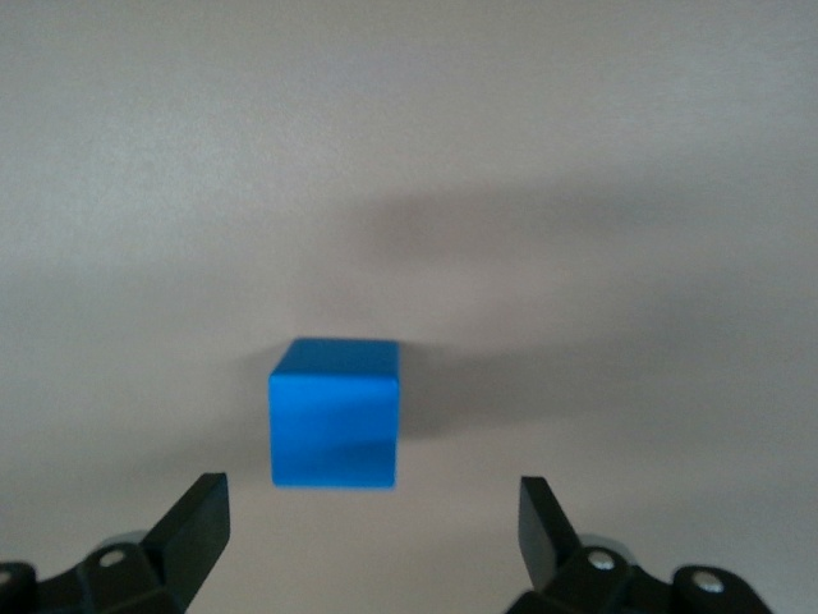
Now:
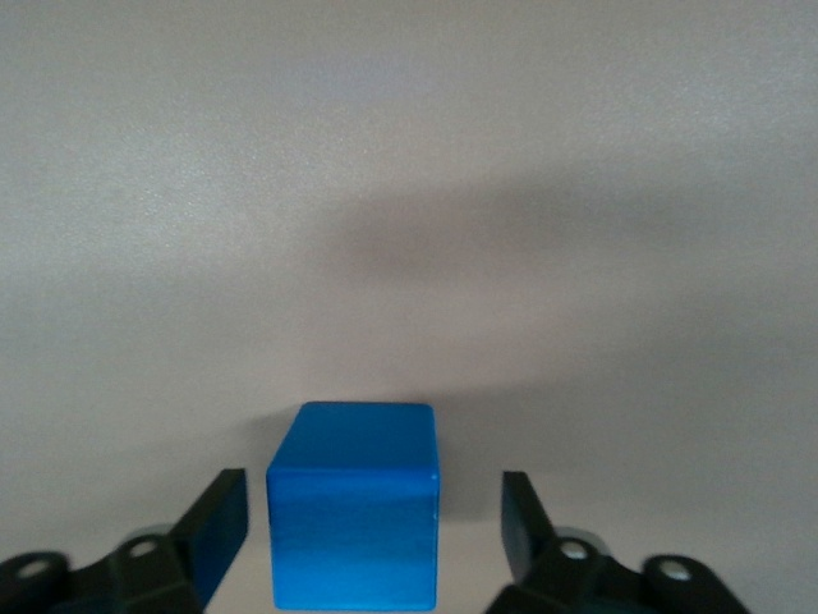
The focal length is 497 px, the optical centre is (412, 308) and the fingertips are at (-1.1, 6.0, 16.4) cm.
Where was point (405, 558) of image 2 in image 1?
[373, 448]
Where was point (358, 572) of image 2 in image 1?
[336, 459]
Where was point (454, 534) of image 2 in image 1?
[415, 450]
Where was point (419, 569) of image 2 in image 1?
[383, 458]
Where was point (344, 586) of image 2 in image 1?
[325, 470]
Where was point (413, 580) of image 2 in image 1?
[378, 465]
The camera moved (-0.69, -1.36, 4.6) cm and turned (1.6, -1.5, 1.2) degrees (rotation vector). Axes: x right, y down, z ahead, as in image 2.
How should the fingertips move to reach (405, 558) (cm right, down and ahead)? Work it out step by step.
Match in image 1: (373, 448)
Lens distortion: small
Without the rotation = (373, 448) rotated by (-1.6, 1.5, -1.2) degrees = (389, 464)
Shift in y = 464 - 558 = -94 px
Pixels from centre = 464 - 308 = 156 px
Depth = (focal length * move down - pixels from centre * move ahead) / shift = (497 * (-1.36) - 156 * 4.6) / (-94) = (-675.92 - 717.6) / (-94) = -1393.52 / (-94) = 14.8 cm
Right of the camera = (x - centre x) * depth / focal length = (405 - 412) * 14.8 / 497 = -0.2 cm
Down from the camera = (y - centre y) * depth / focal length = (558 - 308) * 14.8 / 497 = 7.4 cm
Offset = (right, down, depth) - fingertips = (-0.2, 7.4, 14.8) - (-1.1, 6.0, 16.4) = (0.9, 1.4, -1.6) cm
Would the fingertips close on that exact spot? maybe
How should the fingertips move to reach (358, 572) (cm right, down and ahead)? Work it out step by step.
Match in image 1: (336, 459)
Lens distortion: small
Without the rotation = (336, 459) rotated by (-1.6, 1.5, -1.2) degrees = (352, 475)
Shift in y = 475 - 572 = -97 px
Pixels from centre = 475 - 308 = 167 px
Depth = (focal length * move down - pixels from centre * move ahead) / shift = (497 * (-1.36) - 167 * 4.6) / (-97) = (-675.92 - 768.2) / (-97) = -1444.12 / (-97) = 14.9 cm
Right of the camera = (x - centre x) * depth / focal length = (358 - 412) * 14.9 / 497 = -1.6 cm
Down from the camera = (y - centre y) * depth / focal length = (572 - 308) * 14.9 / 497 = 7.9 cm
Offset = (right, down, depth) - fingertips = (-1.6, 7.9, 14.9) - (-1.1, 6.0, 16.4) = (-0.5, 1.9, -1.5) cm
Would the fingertips close on that exact spot? maybe
